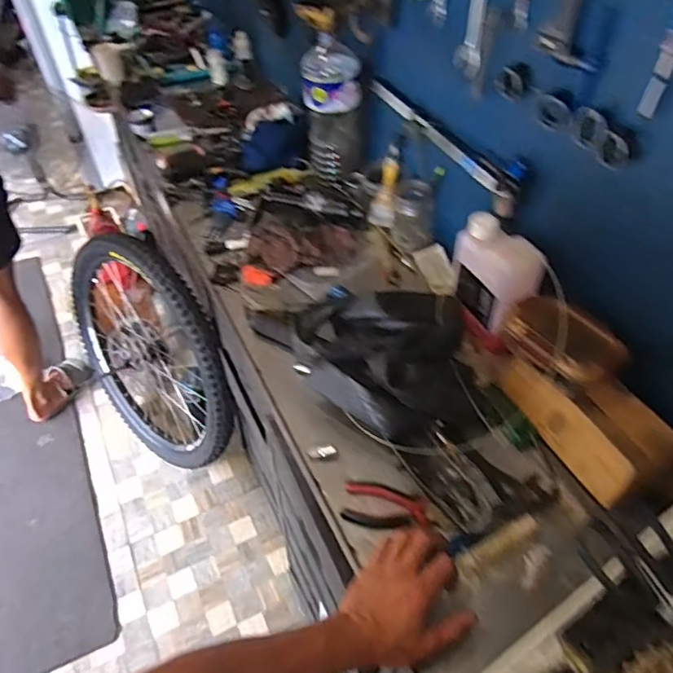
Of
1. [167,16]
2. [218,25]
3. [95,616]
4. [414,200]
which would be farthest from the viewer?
[167,16]

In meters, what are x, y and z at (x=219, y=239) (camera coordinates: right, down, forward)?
(-0.220, -0.183, 1.031)

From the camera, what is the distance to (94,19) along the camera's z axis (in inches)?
68.29

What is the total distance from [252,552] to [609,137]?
1331 millimetres

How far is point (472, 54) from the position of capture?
75.6 cm

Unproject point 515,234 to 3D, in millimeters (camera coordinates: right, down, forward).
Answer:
(255, -146, 780)

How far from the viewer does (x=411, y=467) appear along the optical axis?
0.706 meters

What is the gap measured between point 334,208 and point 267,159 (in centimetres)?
33.2

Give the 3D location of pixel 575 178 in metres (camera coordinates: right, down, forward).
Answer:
(0.298, -0.197, 0.682)

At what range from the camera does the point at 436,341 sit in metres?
0.769

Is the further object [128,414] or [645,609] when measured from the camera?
[128,414]

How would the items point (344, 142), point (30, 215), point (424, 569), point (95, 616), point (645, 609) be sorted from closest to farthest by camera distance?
point (645, 609) < point (424, 569) < point (344, 142) < point (95, 616) < point (30, 215)

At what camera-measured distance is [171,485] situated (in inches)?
64.28

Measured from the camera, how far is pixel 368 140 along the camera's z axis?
106.5 centimetres

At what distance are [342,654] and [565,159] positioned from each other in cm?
61.2

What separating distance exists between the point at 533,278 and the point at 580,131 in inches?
7.96

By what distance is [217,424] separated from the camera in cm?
137.8

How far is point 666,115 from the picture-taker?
0.564 meters

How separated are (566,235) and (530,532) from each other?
382 millimetres

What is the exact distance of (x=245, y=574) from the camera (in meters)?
1.467

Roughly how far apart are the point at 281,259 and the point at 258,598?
94.1 centimetres

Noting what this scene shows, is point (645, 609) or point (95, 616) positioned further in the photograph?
point (95, 616)

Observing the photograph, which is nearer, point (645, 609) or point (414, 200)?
point (645, 609)
